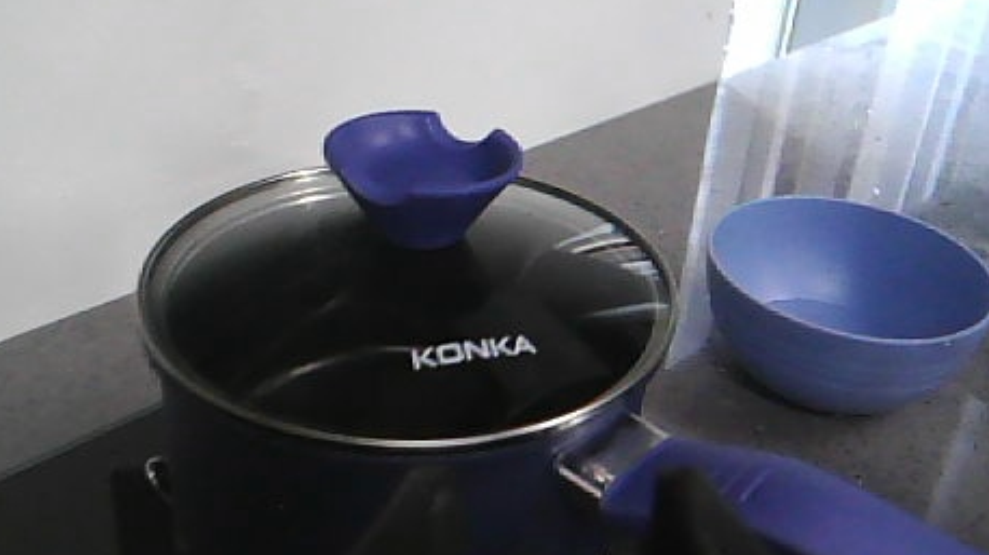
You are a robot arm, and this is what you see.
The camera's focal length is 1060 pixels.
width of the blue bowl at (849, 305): 13 cm
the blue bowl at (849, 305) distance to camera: 61 cm
